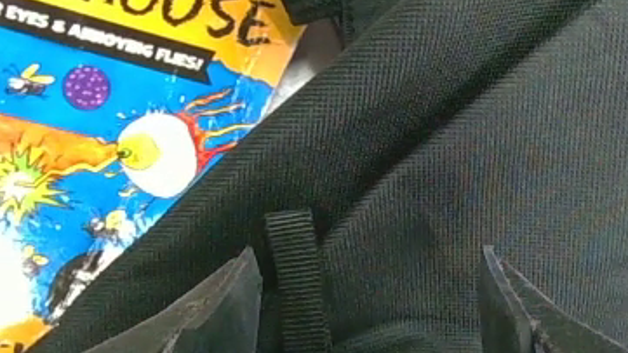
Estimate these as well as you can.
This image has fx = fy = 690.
Q: How close are the fingertips to the strap near (291, 232), distance-wise (cm)? Digits only.
A: 1.9
